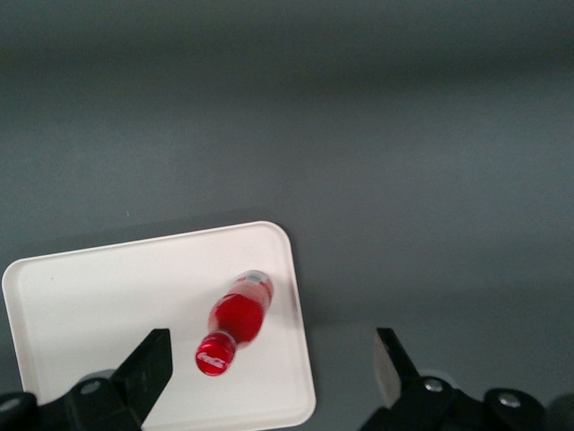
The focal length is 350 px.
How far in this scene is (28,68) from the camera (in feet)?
1.39

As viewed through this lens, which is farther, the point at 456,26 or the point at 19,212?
the point at 19,212

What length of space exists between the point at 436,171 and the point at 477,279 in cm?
14.1

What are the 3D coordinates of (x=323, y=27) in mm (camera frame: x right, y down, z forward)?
(38, -224, 407)

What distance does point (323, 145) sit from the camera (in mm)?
416

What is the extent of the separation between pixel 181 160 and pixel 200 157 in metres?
0.02

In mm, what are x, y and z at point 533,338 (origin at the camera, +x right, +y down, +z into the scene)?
(298, 150, 421)

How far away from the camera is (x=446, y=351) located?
426 millimetres

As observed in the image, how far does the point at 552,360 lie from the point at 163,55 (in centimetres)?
60.4

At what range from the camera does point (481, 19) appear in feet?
1.32

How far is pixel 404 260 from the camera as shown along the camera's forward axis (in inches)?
16.58

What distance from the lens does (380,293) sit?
42.4 cm

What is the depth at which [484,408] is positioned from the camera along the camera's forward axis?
9.1 centimetres

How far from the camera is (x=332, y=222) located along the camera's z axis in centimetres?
42.1

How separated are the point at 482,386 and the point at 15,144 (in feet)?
2.15

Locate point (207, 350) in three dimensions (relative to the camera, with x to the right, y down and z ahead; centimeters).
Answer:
(-6.0, 9.6, 24.6)

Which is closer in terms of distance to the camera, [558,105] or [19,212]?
[558,105]

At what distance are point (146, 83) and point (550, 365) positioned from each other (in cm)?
60.4

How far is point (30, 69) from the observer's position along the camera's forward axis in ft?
1.38

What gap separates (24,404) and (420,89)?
1.435ft
